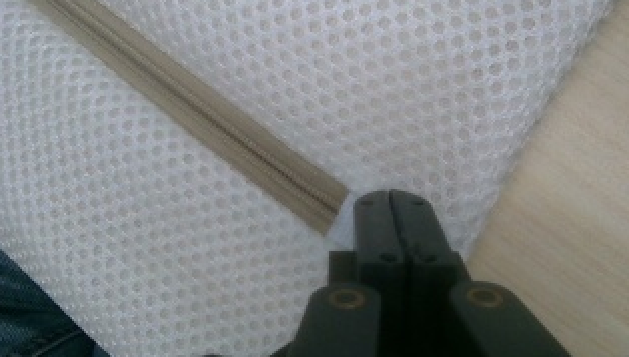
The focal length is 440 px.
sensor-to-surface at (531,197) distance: 10 cm.
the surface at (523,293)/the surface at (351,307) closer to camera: The surface at (351,307).
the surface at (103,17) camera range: 12 cm.
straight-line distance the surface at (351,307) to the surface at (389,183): 4 cm.
